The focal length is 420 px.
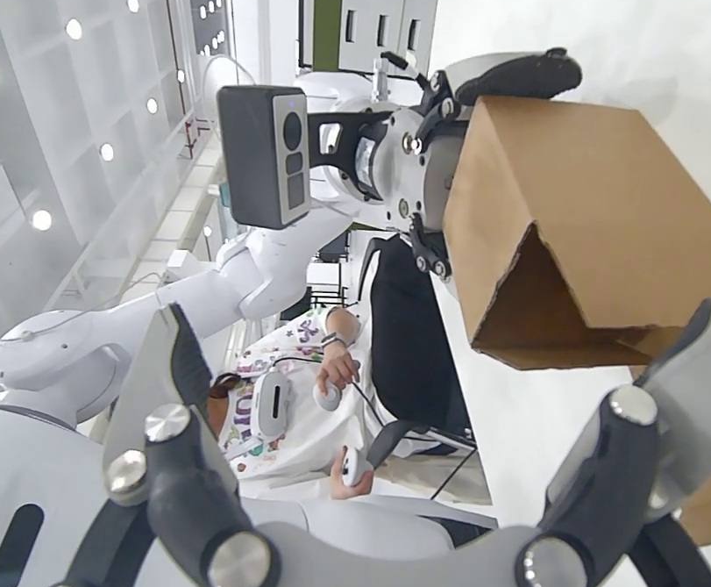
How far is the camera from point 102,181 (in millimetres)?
5845

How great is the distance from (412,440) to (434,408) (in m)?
0.12

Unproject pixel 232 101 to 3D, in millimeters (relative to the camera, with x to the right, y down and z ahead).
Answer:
(-60, -93, 205)

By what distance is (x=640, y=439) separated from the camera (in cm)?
6.5

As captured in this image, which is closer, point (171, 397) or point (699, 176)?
point (171, 397)

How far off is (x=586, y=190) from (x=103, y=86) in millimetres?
6994

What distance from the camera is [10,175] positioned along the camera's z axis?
15.658 ft

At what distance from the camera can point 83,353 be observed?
54.6 cm

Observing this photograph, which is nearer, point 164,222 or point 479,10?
point 479,10

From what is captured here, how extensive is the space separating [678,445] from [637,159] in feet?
0.42

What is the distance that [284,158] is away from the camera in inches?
8.70

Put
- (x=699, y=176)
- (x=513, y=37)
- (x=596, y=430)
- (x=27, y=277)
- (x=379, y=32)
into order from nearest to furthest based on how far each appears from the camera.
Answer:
(x=596, y=430)
(x=699, y=176)
(x=513, y=37)
(x=379, y=32)
(x=27, y=277)

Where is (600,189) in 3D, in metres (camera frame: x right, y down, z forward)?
(0.086, -0.038, 0.136)

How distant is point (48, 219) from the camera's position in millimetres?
5139

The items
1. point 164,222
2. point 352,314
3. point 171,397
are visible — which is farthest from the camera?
point 164,222

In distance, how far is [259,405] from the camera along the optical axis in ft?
3.31

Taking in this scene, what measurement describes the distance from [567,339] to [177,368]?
5.63 inches

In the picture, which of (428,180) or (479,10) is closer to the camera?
(428,180)

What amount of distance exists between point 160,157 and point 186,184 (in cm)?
52.8

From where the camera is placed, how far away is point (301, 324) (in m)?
1.12

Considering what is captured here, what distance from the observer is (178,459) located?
0.258 ft

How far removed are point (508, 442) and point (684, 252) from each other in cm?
26.1

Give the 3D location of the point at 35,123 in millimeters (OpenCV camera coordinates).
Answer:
(-3538, -1878, 4808)
